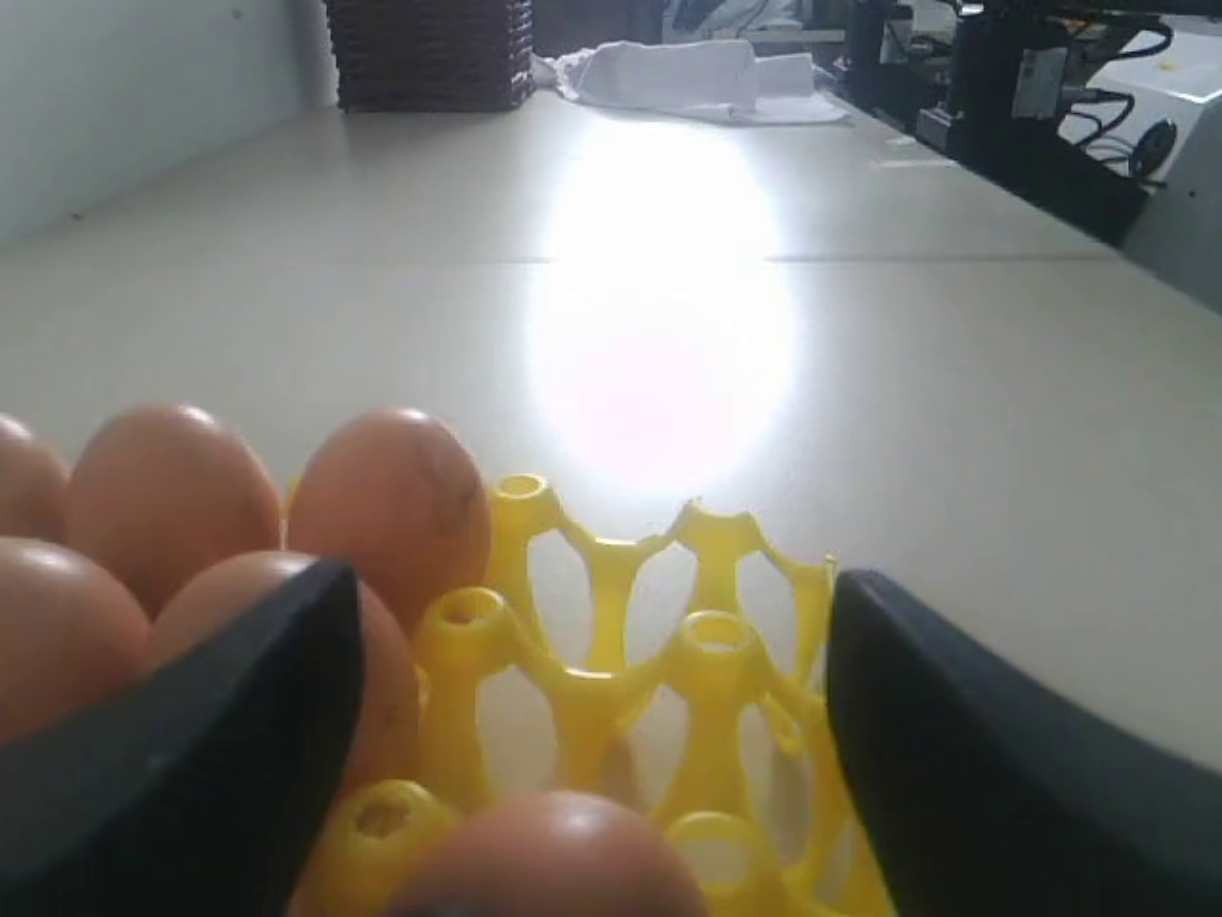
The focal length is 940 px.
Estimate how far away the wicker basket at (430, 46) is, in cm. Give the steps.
Real size ≈ 25.9 cm
Opposite edges: (335, 56), (533, 56)
Apparent size = 533 − 335 = 198 px
Distance = focal length × real size / apparent size = 940 × 25.9 / 198 = 123.0 cm
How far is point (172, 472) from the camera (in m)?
0.196
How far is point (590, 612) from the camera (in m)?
0.283
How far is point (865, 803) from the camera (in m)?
0.105
